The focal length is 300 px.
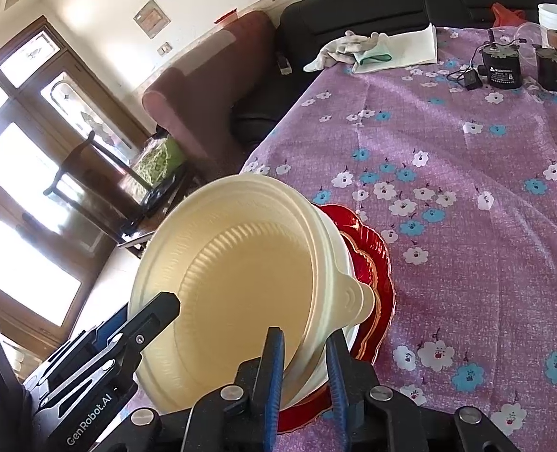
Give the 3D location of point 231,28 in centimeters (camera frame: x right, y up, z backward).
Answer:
(-28.4, 112.5, -138.4)

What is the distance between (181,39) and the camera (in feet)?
6.495

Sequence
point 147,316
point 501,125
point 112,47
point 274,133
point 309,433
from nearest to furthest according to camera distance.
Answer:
point 147,316, point 309,433, point 501,125, point 274,133, point 112,47

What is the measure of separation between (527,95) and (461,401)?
38.8 cm

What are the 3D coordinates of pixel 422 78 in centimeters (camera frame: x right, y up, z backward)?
(22.9, 25.2, -40.2)

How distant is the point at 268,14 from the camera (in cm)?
156.2

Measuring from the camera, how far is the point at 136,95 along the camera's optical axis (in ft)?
8.958

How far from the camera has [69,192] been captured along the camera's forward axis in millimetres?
1220

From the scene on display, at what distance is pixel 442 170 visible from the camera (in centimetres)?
26.2

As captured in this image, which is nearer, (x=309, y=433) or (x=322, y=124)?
(x=309, y=433)

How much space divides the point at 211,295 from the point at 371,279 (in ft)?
0.349

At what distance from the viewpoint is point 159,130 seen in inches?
100.08

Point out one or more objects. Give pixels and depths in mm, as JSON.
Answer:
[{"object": "red plate", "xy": [378, 274], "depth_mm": 186}, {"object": "tabletop", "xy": [522, 226], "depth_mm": 185}]

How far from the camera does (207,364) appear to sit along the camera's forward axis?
0.168 m

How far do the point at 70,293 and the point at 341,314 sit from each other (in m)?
3.221

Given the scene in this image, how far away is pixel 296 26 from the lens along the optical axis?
1.386 meters

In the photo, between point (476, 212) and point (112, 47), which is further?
point (112, 47)

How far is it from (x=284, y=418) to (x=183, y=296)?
0.106 metres
